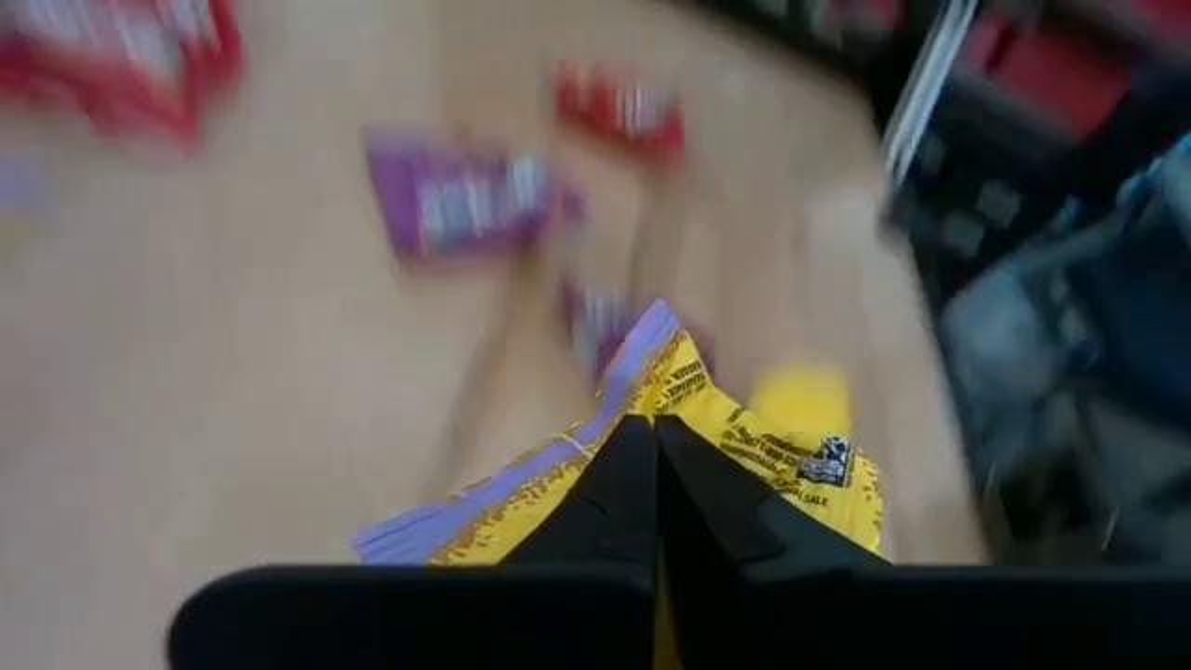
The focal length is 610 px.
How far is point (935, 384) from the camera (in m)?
0.321
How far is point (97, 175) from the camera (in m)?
0.200
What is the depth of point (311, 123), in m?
0.253
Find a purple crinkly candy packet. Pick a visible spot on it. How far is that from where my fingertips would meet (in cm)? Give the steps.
Where the fingertips would meet: pixel (656, 446), depth ≈ 11.0 cm
Purple crinkly candy packet: pixel (469, 198), depth ≈ 24.8 cm
Ahead = object depth - fingertip depth = 24.8 - 11.0 = 13.8 cm
Right of the fingertips ≈ -6.4 cm
Down from the fingertips ≈ -7.8 cm
Straight-line distance = √(ahead² + right² + down²) = √(13.8² + (-6.4)² + (-7.8)²) = 17.1 cm
